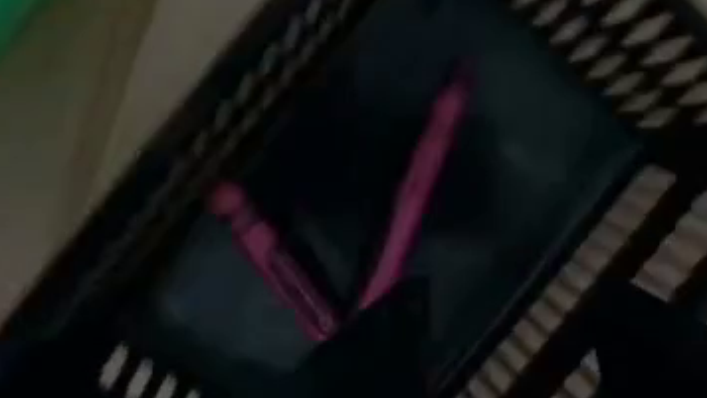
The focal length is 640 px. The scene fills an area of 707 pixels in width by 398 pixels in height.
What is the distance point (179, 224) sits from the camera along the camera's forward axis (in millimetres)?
169

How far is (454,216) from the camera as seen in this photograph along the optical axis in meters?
0.179

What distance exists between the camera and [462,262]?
18.2 centimetres

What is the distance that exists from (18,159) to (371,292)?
9.3 cm

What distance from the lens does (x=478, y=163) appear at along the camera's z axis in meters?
0.177

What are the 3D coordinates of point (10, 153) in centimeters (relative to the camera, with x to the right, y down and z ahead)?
(-8.1, -1.1, 16.9)

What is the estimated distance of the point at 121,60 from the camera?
166 mm

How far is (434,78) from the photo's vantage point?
17.2 cm

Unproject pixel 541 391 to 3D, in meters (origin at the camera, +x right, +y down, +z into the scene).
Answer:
(0.048, 0.049, 0.159)

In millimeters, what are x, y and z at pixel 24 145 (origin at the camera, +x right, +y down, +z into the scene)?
(-78, -13, 169)

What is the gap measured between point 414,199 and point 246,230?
45 millimetres

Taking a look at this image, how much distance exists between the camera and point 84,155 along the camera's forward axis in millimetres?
170

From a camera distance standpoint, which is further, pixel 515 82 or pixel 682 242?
pixel 515 82

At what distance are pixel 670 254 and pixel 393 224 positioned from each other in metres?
0.073

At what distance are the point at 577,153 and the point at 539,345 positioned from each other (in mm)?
56

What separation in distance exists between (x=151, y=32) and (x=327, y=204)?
60mm

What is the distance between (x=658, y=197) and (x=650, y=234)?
0.012 m

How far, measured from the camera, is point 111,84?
16.8cm

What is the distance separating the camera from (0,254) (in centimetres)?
17.4

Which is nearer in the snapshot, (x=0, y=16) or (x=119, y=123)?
(x=0, y=16)
